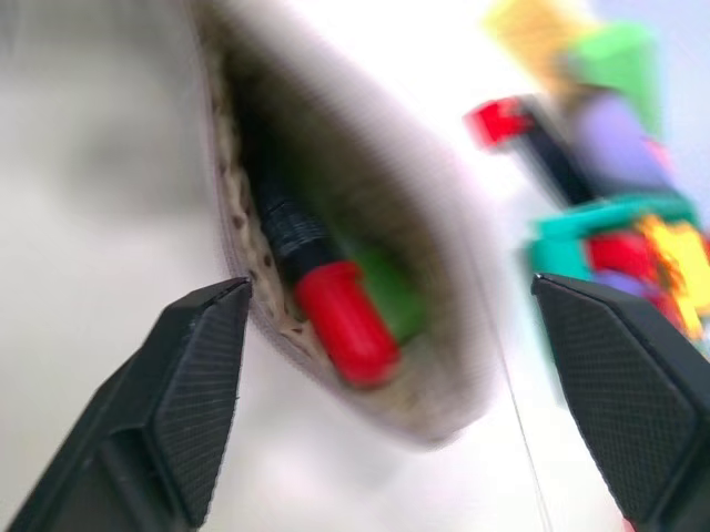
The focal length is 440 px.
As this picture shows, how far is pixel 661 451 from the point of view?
0.062 metres

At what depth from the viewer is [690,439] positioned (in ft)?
0.190

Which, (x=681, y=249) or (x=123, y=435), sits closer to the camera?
(x=123, y=435)

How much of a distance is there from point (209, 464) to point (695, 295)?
0.331 metres

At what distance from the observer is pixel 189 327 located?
70 mm

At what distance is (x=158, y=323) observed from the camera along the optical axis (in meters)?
0.072

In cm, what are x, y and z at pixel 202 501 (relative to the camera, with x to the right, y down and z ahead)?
(-2.4, 3.8, 7.0)

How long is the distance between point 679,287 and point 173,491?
33.7cm

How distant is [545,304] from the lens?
0.318 ft

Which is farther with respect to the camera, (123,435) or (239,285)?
(239,285)

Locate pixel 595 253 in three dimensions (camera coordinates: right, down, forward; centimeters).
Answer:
(17.7, -0.9, 31.3)

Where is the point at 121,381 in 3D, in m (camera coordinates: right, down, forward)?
(-0.033, 0.017, 0.062)

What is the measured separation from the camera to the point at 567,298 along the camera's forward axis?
8.7cm

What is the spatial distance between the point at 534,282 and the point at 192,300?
0.076m

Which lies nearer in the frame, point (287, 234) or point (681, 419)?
point (681, 419)

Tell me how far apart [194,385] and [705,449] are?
0.072m

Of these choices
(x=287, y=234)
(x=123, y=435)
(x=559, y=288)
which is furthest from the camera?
(x=287, y=234)

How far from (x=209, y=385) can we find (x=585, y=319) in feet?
0.225

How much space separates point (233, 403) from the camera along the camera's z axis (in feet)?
0.284

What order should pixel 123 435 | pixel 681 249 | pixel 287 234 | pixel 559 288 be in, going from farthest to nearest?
pixel 681 249
pixel 287 234
pixel 559 288
pixel 123 435

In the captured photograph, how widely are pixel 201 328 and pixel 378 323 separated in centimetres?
9.8

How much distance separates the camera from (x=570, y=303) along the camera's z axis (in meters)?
0.086

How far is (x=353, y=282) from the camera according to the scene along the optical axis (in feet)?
0.544
